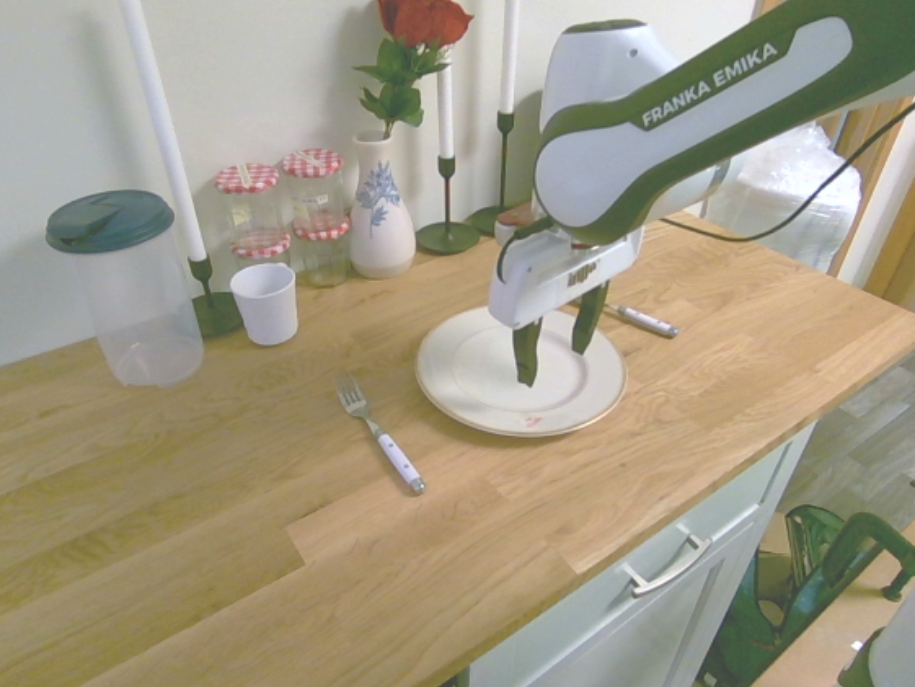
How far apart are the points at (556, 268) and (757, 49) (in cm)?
28.8
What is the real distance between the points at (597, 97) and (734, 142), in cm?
17.5
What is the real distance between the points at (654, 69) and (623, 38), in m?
0.035
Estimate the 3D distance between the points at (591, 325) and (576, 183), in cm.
30.8
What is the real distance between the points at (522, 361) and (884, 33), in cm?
43.8
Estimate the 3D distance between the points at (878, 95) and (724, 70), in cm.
7.7
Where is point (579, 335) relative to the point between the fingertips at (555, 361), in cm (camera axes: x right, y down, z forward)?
3.0, -3.0, 1.1
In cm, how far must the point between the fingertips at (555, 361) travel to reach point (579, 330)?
4.7
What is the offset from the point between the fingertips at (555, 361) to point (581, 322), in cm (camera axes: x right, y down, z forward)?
3.0, -4.4, 0.1
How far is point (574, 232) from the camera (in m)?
0.475
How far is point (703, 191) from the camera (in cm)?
49.0
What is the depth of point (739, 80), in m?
0.355
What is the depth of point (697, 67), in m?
0.369
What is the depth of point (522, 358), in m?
0.689
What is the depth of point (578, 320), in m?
0.733
